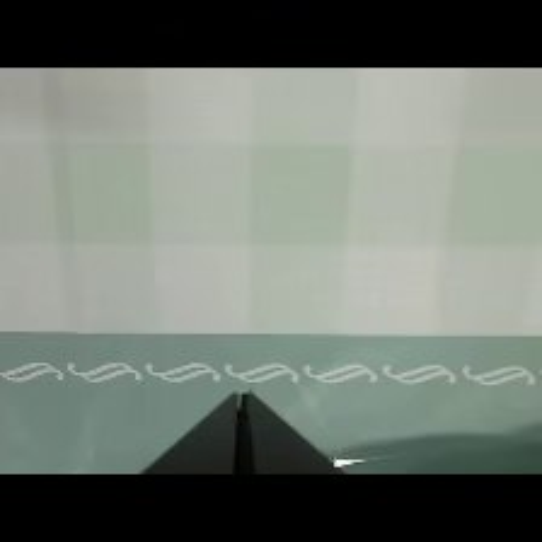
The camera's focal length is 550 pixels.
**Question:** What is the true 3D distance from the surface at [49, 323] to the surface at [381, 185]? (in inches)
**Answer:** About 6.4 in

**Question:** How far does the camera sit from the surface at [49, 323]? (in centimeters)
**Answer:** About 25.7 cm

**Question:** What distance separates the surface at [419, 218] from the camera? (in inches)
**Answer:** About 9.6 in

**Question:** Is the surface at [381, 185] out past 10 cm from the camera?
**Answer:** Yep

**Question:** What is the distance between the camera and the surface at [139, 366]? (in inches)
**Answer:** About 10.5 in

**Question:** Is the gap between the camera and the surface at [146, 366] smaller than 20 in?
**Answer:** Yep

